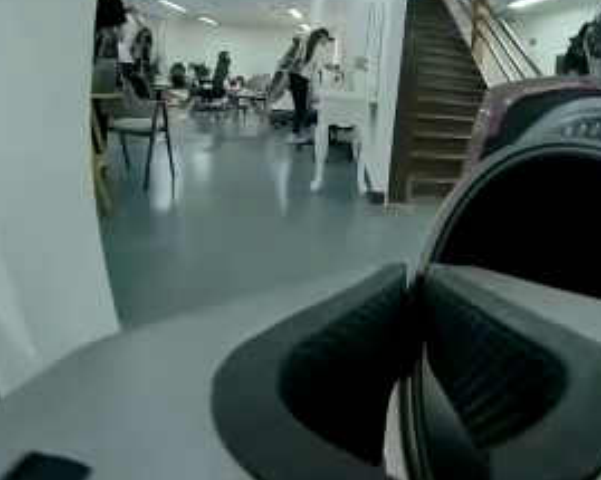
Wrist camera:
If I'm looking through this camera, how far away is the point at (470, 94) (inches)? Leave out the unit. 119.0
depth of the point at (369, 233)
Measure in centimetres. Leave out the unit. 222.8
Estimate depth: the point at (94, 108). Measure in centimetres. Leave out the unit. 217.6
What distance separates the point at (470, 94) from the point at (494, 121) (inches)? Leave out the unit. 139.0
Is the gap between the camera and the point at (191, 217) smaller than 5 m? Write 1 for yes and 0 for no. 1
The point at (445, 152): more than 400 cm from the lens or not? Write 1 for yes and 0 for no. 0
